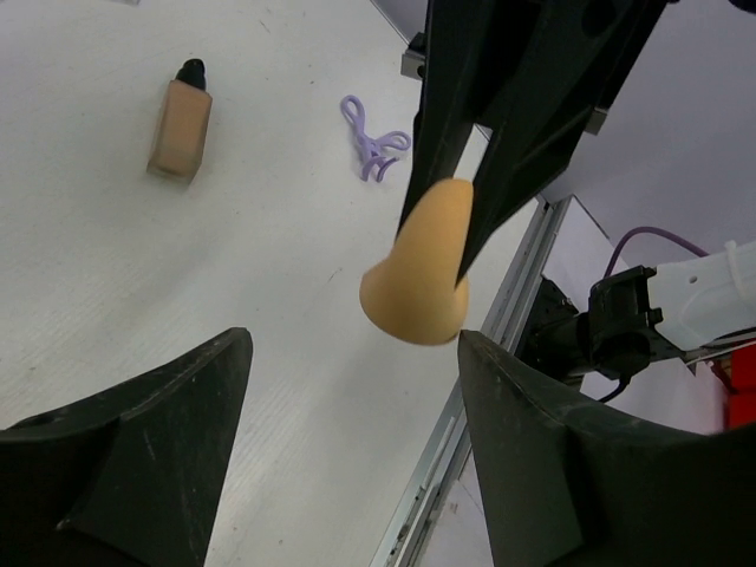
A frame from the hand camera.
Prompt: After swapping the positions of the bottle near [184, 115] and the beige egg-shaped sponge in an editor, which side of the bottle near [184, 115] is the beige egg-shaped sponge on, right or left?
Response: left

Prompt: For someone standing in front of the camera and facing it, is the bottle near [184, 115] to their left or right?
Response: right

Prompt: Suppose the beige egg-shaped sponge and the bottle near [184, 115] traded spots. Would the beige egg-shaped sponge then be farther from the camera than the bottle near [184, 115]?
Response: yes

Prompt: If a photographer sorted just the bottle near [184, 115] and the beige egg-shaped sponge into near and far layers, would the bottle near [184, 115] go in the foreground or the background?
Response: the background

